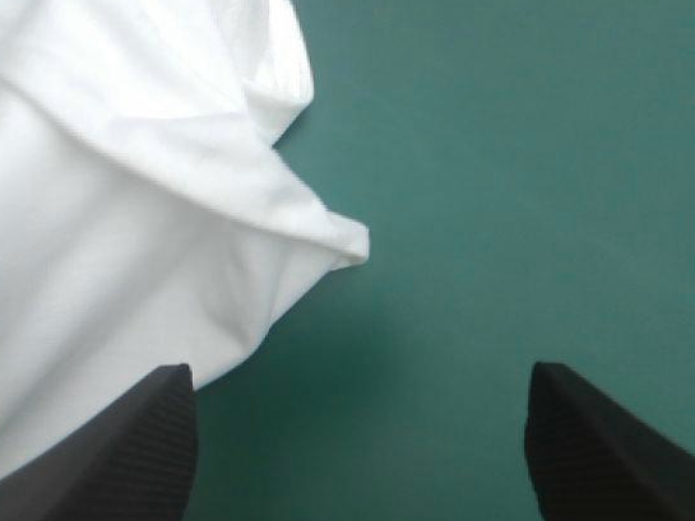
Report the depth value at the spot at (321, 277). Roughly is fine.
8 inches
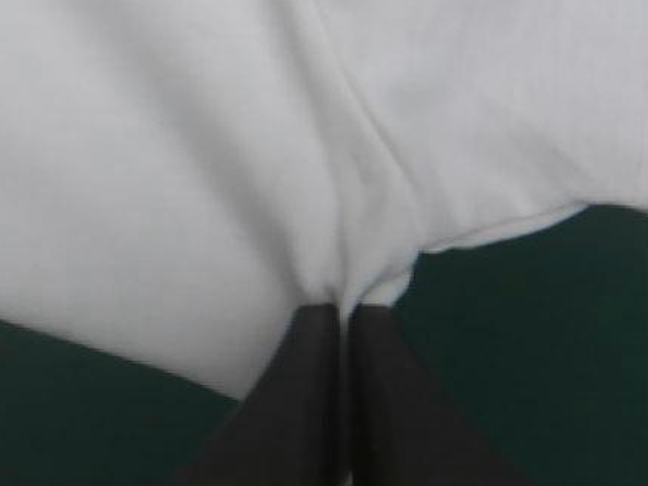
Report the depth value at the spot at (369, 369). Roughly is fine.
4 inches
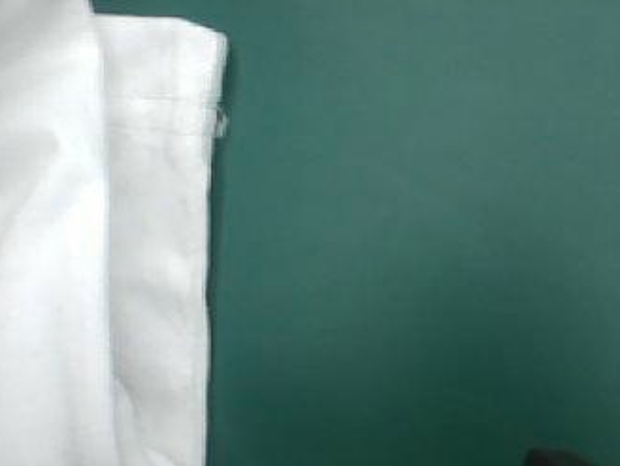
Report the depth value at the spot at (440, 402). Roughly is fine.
8 inches
